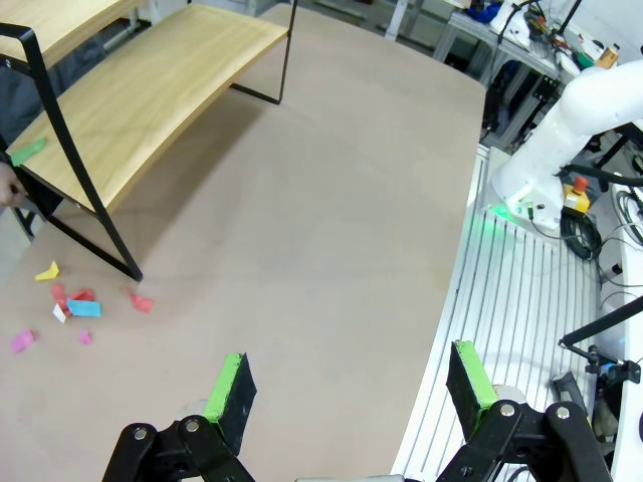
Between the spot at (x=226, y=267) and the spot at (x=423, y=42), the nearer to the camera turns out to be the spot at (x=226, y=267).
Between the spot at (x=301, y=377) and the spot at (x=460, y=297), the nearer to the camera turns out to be the spot at (x=301, y=377).
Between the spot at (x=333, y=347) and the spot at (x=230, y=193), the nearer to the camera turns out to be the spot at (x=333, y=347).
